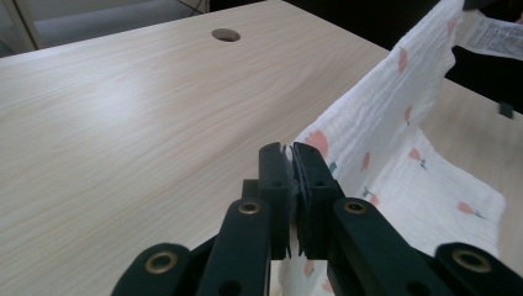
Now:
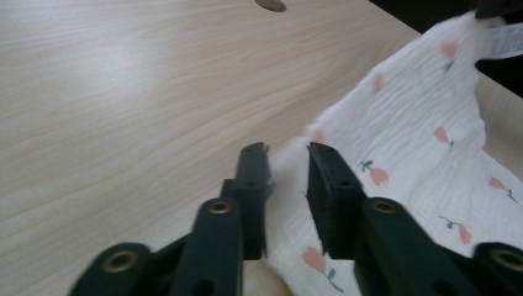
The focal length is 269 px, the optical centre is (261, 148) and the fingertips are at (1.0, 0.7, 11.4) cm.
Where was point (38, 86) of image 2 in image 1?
[43, 129]
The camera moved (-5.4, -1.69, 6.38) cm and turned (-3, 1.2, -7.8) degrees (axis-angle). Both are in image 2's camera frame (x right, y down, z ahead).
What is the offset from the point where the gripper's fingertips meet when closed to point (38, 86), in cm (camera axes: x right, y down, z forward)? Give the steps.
In image 1: (43, 129)
Lens distortion: small
Without the rotation = (43, 129) rotated by (3, -1.2, 7.8) degrees = (37, 84)
Shift in y = 84 − 86 = -2 px, too small to triangulate
Depth ≈ 18.8 cm
Right of the camera ≈ -15.8 cm
Down from the camera ≈ -4.3 cm
Offset = (right, down, depth) − fingertips = (-15.8, -4.3, 18.8) − (1.0, 0.7, 11.4) = (-16.8, -5.0, 7.4) cm
Between the fingers? no
